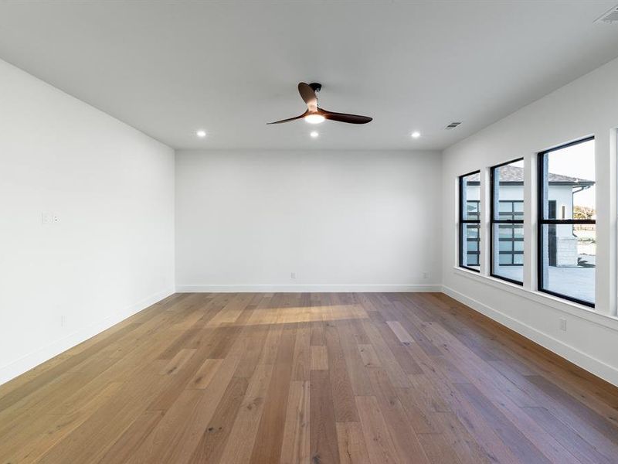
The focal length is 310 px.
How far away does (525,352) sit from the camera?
10.5 feet

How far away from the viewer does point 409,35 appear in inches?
90.5

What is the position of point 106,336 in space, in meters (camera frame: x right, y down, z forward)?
(-2.41, 1.25, 3.87)

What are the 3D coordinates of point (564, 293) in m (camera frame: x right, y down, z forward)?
(2.73, 0.66, 3.24)

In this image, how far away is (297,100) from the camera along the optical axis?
3.55 meters

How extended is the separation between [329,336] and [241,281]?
285 cm

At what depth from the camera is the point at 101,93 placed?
138 inches

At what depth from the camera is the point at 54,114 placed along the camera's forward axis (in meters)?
3.36

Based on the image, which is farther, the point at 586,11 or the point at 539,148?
the point at 539,148

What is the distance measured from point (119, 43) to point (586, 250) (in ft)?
14.9

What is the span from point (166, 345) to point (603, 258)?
14.5 feet

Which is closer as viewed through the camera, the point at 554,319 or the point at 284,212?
the point at 554,319

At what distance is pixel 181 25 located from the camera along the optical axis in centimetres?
226

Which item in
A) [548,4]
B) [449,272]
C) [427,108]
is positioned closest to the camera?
[548,4]

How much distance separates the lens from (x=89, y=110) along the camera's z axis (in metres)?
3.85

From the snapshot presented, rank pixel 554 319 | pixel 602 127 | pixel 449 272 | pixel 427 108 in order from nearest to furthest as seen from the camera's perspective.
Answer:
pixel 602 127 < pixel 554 319 < pixel 427 108 < pixel 449 272

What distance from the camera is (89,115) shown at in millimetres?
3863

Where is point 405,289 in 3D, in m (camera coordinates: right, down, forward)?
(1.89, 1.12, 6.03)

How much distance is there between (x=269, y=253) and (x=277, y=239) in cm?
32

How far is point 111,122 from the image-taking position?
4.26 m

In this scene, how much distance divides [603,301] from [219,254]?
18.2 feet

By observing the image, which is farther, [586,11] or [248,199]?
[248,199]

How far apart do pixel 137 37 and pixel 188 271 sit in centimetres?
449
